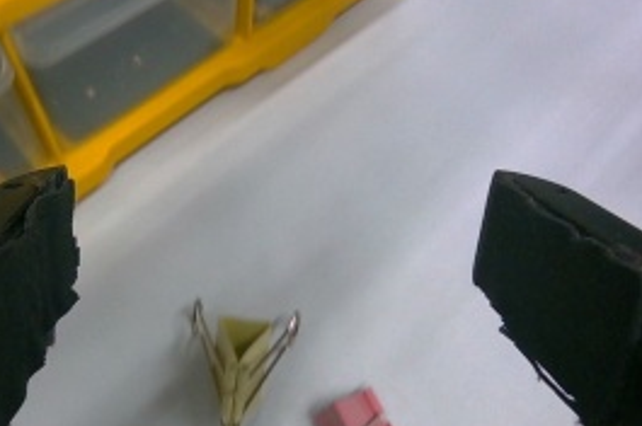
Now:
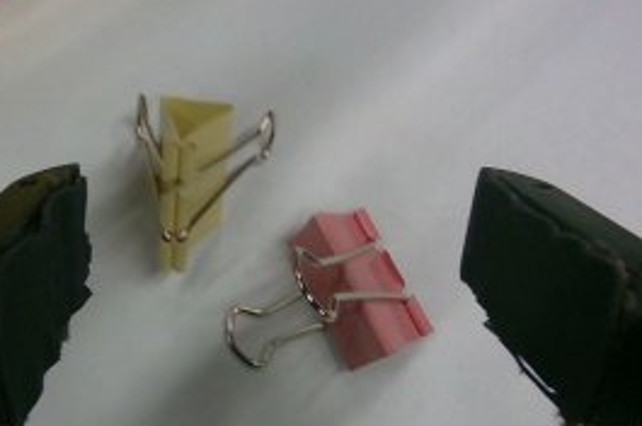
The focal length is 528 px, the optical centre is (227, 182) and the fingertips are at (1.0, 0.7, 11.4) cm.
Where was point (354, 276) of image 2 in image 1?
out of view
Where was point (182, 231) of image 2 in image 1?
[237, 420]
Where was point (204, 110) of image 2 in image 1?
[252, 328]
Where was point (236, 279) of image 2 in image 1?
out of view
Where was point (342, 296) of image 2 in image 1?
out of view
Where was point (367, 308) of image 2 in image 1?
out of view
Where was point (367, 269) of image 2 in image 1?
out of view
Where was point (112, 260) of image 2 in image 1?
out of view
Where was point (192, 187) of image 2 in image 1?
[243, 387]
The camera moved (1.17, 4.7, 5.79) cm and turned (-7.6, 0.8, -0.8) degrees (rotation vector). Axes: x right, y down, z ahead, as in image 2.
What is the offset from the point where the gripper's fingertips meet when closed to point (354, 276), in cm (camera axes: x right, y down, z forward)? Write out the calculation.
Same point in image 1: out of view, so can't triangulate
Estimated depth ~ 14.6 cm
Right of the camera = (x - centre x) * depth / focal length = (354 - 227) * 14.6 / 528 = 3.5 cm
Down from the camera = (y - centre y) * depth / focal length = (276 - 182) * 14.6 / 528 = 2.6 cm
Offset = (right, down, depth) - fingertips = (3.5, 2.6, 14.6) - (1.0, 0.7, 11.4) = (2.5, 1.9, 3.2) cm
Between the fingers? no
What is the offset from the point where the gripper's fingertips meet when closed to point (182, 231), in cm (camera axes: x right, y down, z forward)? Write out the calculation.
Same point in image 1: (237, 420)
Lens distortion: small
Without the rotation = (237, 420) rotated by (7.6, -0.8, 0.8) degrees = (227, 340)
Shift in y = 340 - 231 = 109 px
Pixels from centre = 340 - 182 = 158 px
Depth = (focal length * move down - pixels from centre * move ahead) / shift = (528 * 4.7 - 158 * 5.79) / 109 = (2481.6 - 914.82) / 109 = 1566.78 / 109 = 14.4 cm
Right of the camera = (x - centre x) * depth / focal length = (182 - 227) * 14.4 / 528 = -1.2 cm
Down from the camera = (y - centre y) * depth / focal length = (231 - 182) * 14.4 / 528 = 1.3 cm
Offset = (right, down, depth) - fingertips = (-1.2, 1.3, 14.4) - (1.0, 0.7, 11.4) = (-2.2, 0.6, 3.0) cm
Between the fingers? no
